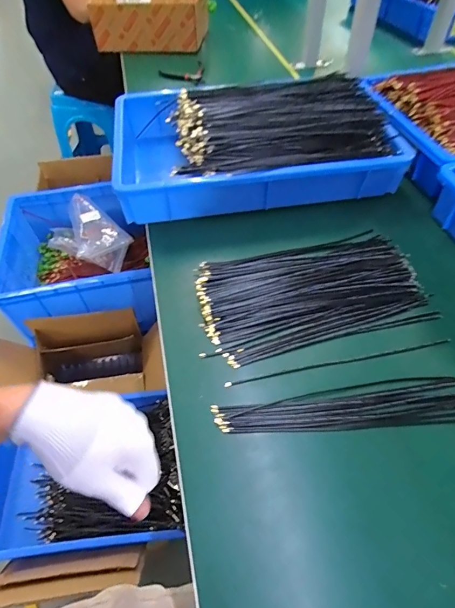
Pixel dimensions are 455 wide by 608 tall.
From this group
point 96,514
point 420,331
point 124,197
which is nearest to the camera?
point 420,331

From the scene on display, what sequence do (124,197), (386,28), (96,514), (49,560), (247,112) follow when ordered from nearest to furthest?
(124,197)
(247,112)
(49,560)
(96,514)
(386,28)

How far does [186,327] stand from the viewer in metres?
0.459

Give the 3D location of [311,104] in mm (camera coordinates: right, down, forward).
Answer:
(131, -310, 590)

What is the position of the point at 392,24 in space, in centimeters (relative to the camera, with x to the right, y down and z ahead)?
(47.3, -80.2, 108.7)

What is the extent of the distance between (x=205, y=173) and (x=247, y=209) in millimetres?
90

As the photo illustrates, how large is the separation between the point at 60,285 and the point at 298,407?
723mm

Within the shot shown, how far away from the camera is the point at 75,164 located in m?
1.440

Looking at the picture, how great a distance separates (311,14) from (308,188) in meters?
0.558

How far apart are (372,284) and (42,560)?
2.389 feet

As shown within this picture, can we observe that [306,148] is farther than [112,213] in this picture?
No

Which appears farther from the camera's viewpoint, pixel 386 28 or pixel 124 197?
pixel 386 28

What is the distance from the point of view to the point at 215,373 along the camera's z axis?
42.7 centimetres

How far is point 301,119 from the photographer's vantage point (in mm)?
572

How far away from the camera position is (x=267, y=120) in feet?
1.867

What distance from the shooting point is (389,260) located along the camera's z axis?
49.9 centimetres

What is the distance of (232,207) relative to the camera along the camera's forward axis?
58.2cm

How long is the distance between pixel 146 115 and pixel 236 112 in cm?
20.8

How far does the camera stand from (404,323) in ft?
1.516

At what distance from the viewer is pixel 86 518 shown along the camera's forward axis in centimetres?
74.1

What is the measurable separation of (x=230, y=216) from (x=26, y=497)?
2.316ft

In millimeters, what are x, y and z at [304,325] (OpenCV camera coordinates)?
(93, 26, 460)

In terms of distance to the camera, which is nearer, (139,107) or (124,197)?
(124,197)
